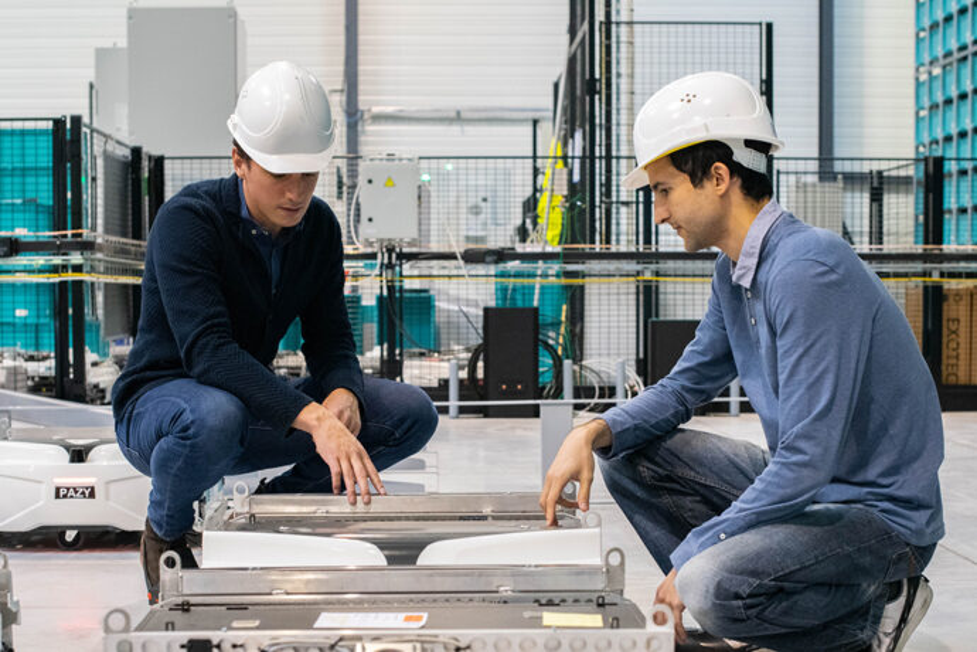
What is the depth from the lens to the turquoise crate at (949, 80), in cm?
995.3
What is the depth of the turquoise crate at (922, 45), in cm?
1043.8
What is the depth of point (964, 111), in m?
9.727
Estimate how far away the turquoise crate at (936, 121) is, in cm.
1032.8
